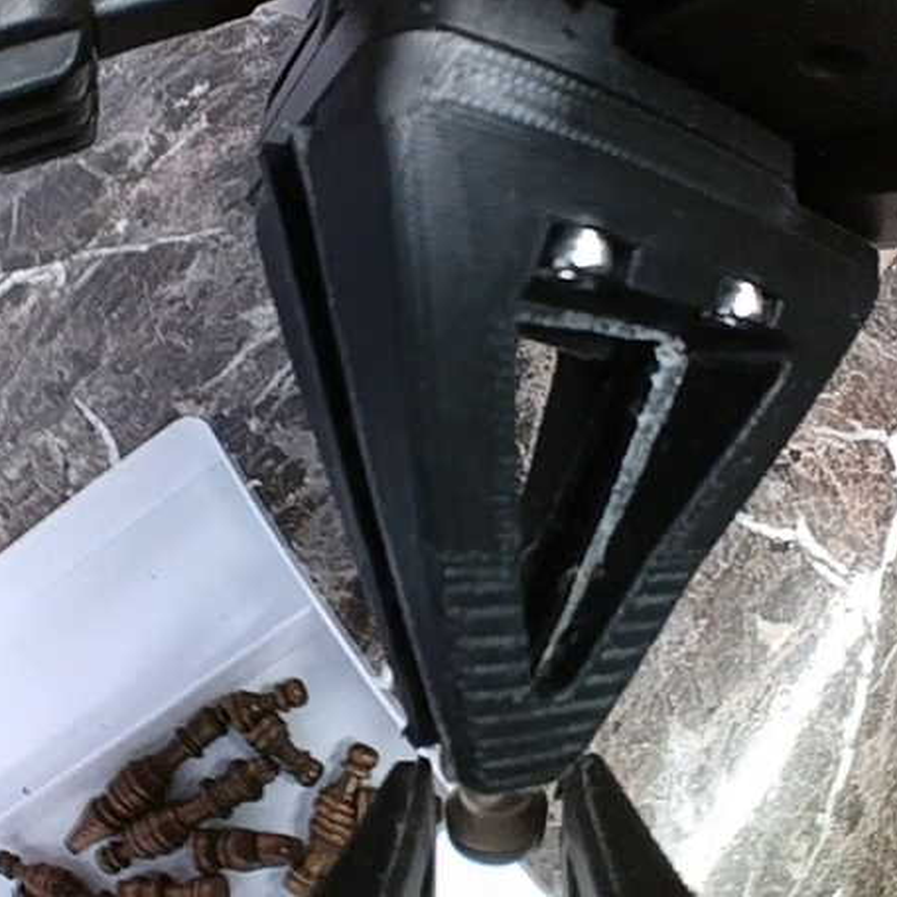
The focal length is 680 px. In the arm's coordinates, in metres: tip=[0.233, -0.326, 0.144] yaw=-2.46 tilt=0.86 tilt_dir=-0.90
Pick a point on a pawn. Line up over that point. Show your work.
Pawn: pixel (14, 868)
Spot straight below the gripper: (498, 785)
Gap right in the picture ~ -0.181 m
Gap up in the picture ~ -0.066 m
Picture right, in the arm's axes = (cos(yaw), sin(yaw)) = (cos(-2.46), sin(-2.46)) = (-0.777, -0.630)
Picture up, in the arm's axes = (-sin(yaw), cos(yaw)) = (0.630, -0.777)
Move = gap right * picture right + gap up * picture up = -0.181 * (-0.777, -0.630) + (-0.066) * (0.630, -0.777) = (0.099, 0.165) m
Goal = tip + move = (0.233, -0.326) + (0.099, 0.165) = (0.332, -0.161) m
Length of the move = sqrt(0.099**2 + 0.165**2) = 0.192 m
Lined up already (within 0.02 m)? 0.192 >= 0.02, so no
